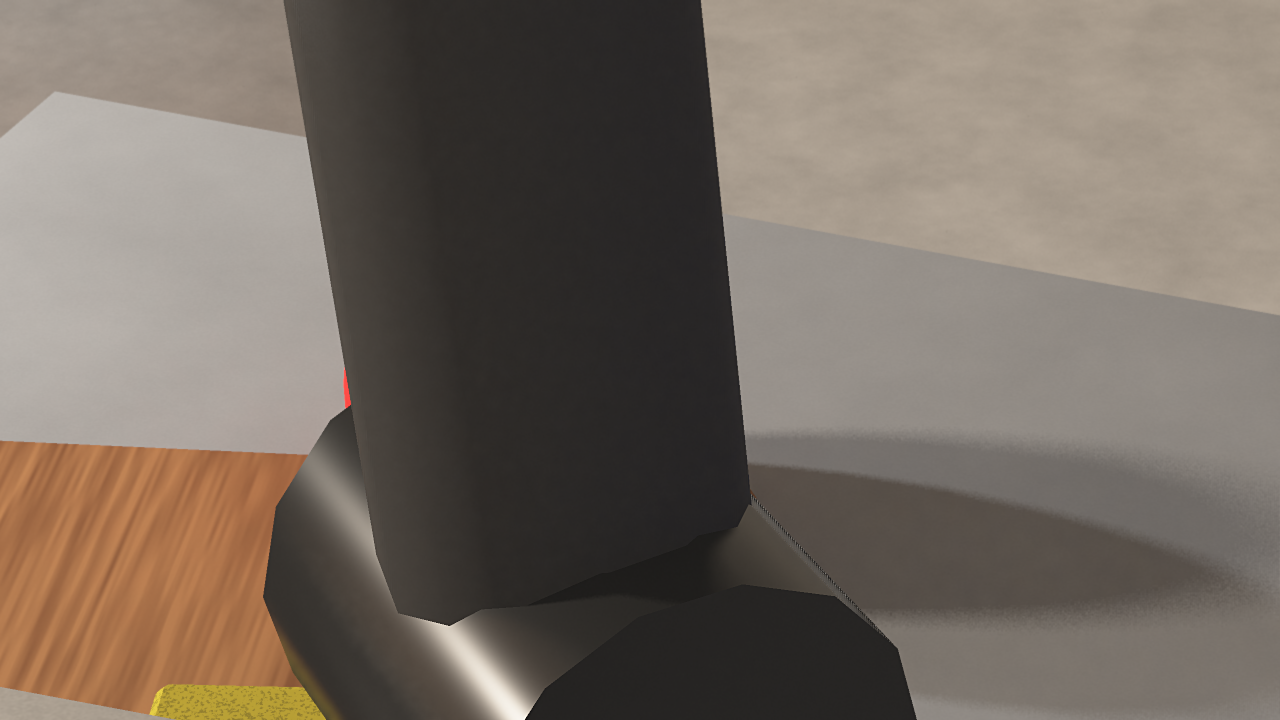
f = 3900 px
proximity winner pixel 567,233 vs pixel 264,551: pixel 567,233
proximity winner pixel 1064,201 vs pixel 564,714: pixel 564,714
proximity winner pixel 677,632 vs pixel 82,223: pixel 677,632
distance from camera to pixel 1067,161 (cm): 240.9
